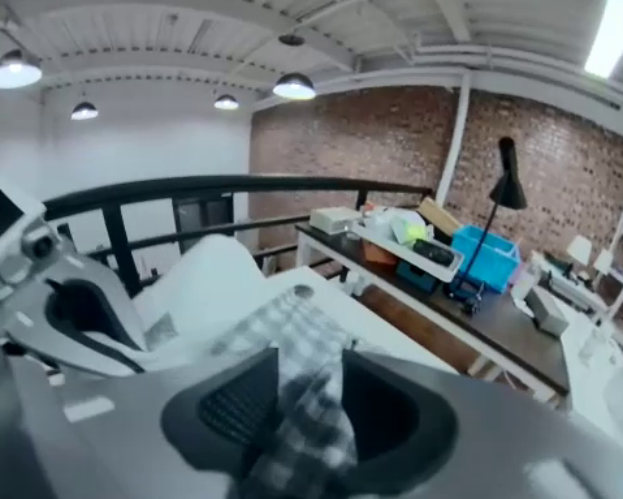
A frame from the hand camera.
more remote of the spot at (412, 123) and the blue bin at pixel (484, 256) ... spot at (412, 123)
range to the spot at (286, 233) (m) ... 5.15
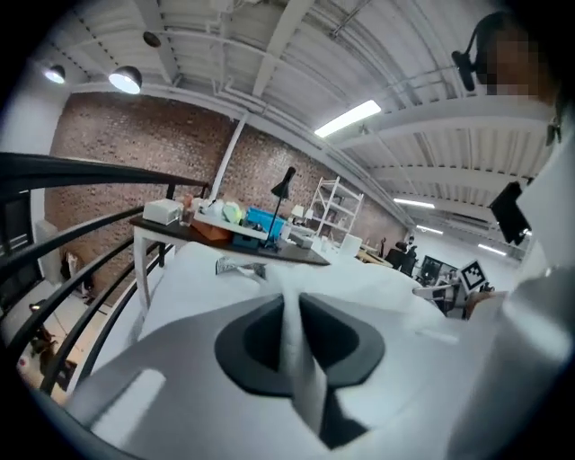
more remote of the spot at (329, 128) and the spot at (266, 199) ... spot at (266, 199)
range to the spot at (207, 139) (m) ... 2.13
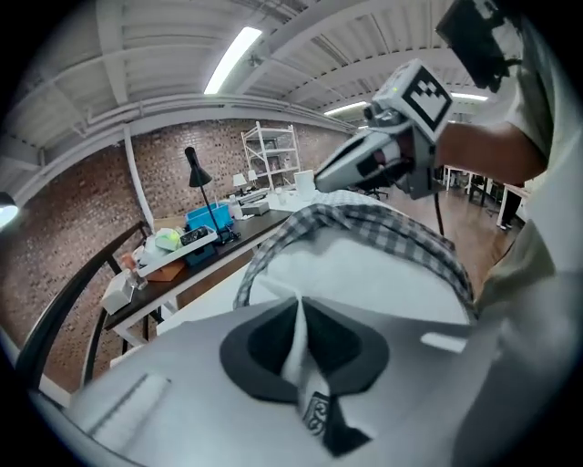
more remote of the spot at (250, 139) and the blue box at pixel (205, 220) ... spot at (250, 139)
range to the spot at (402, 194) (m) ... 3.18
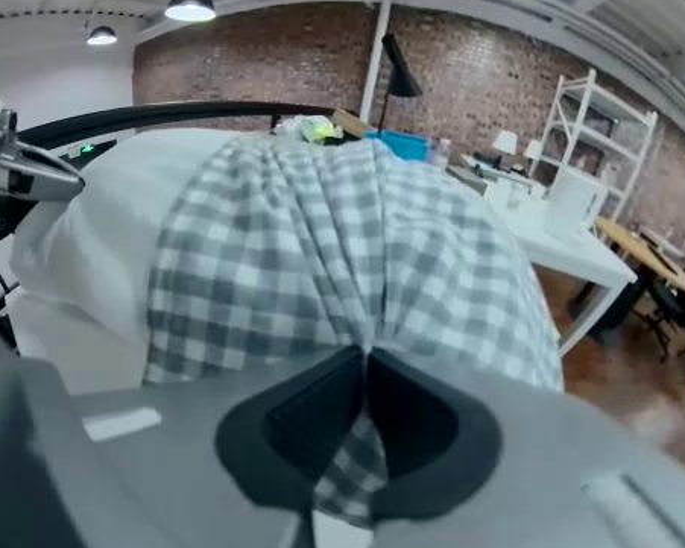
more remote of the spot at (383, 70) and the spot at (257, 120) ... spot at (257, 120)
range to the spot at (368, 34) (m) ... 1.80
